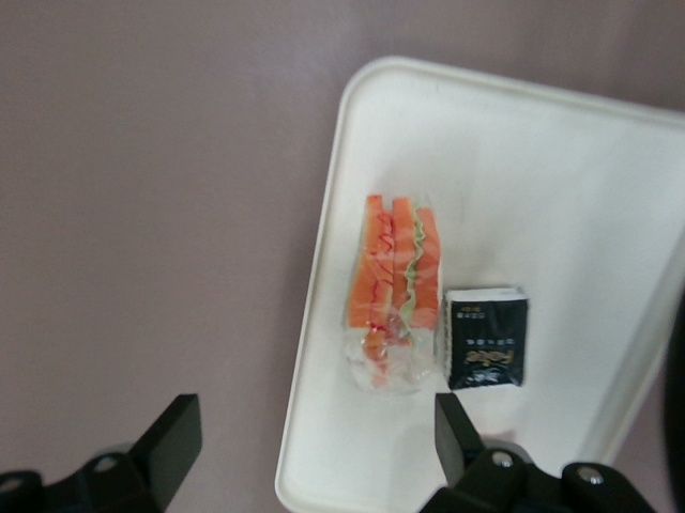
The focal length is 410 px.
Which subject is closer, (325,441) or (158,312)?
(158,312)

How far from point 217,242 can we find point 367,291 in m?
0.130

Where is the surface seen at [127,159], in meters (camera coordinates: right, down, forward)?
(-0.152, -0.068, 0.284)

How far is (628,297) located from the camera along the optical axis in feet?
0.974

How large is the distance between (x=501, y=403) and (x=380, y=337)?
0.164m

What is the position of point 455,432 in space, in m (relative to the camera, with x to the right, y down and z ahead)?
(0.029, 0.047, 0.111)

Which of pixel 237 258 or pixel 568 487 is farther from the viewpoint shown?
pixel 237 258

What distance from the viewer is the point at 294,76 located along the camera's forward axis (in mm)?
263

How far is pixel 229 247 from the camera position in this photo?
0.301m

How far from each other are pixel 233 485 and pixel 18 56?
371 millimetres

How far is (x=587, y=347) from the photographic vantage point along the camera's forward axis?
0.310 metres

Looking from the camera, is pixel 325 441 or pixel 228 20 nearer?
pixel 228 20

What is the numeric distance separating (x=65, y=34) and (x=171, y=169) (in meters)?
0.103

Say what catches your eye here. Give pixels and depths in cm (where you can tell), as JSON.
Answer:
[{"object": "cream-beige tray", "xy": [535, 160], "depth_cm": 27.1}, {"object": "small black box", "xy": [484, 336], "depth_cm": 27.8}, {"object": "clear-wrapped sandwich wedge", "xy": [393, 290]}]

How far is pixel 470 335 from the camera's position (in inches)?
10.97

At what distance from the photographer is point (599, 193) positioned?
10.85 inches

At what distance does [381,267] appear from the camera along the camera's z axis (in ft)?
0.771

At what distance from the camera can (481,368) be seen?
0.936 ft
